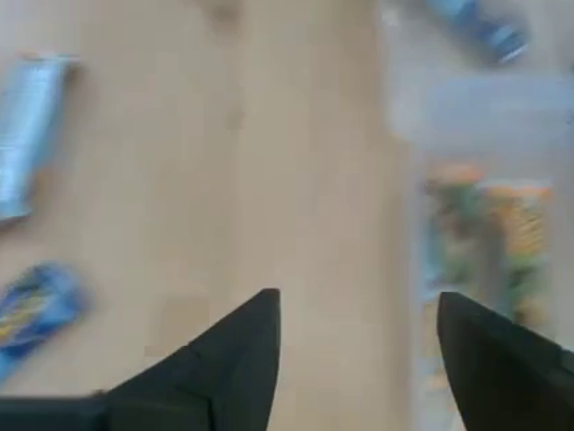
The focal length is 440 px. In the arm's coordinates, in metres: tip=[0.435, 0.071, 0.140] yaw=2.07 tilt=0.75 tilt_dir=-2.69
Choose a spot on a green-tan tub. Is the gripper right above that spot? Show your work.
Green-tan tub: pixel (458, 243)
Where the gripper would land: (324, 377)
Gap right in the image ≈ 0.075 m
Gap up in the image ≈ 0.070 m
Image right, in the arm's axes = (cos(yaw), sin(yaw)) = (cos(2.07), sin(2.07)) = (-0.479, 0.878)
Image up, in the arm's axes = (-sin(yaw), cos(yaw)) = (-0.878, -0.479)
Move = gap right × image right + gap up × image up = 0.075 × (-0.479, 0.878) + 0.070 × (-0.878, -0.479) = (-0.097, 0.032) m
New position = tip + move = (0.435, 0.071) + (-0.097, 0.032) = (0.338, 0.103) m
Distance to move = √((-0.097)² + 0.032²) = 0.102 m
Lined up (within 0.02 m)? 0.102 ≥ 0.02, so no
